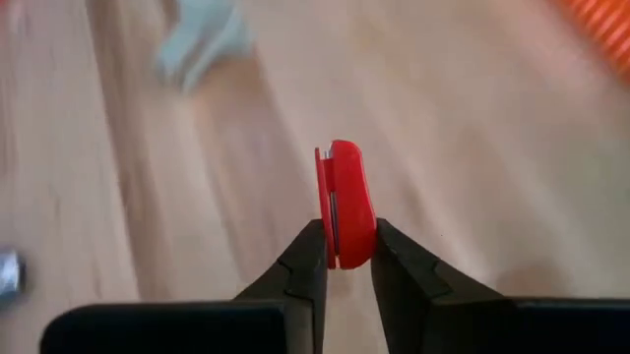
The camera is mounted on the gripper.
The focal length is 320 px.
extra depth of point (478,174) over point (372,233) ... 2.2 inches.
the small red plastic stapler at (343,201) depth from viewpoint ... 3.9 inches.
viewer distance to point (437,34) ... 7.0 inches.
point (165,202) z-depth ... 6.0 inches.
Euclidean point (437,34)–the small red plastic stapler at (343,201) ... 5.2 inches.
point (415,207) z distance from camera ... 5.7 inches.
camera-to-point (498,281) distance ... 5.2 inches.
